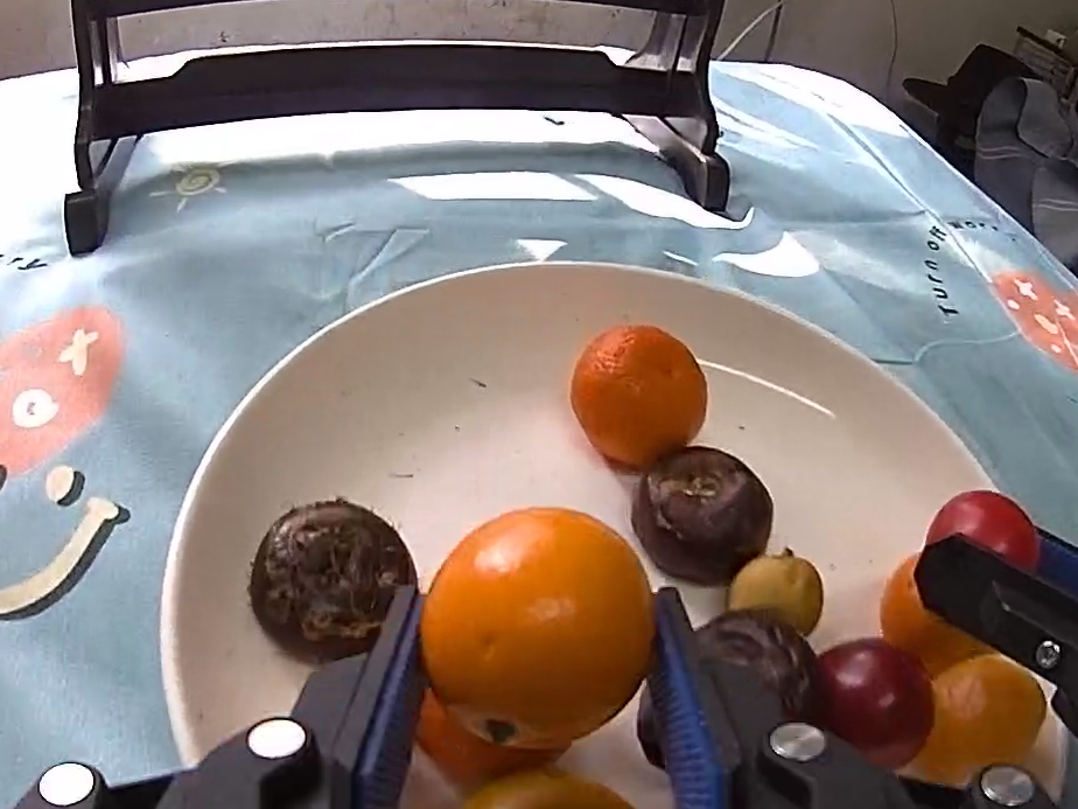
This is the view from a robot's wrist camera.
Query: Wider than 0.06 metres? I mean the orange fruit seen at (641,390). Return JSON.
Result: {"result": false}
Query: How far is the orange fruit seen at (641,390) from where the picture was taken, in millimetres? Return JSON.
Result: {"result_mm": 214}
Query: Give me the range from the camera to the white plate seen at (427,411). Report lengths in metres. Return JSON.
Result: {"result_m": 0.232}
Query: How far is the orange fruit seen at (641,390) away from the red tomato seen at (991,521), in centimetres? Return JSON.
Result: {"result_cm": 10.9}
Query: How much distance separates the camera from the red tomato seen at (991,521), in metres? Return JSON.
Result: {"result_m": 0.138}
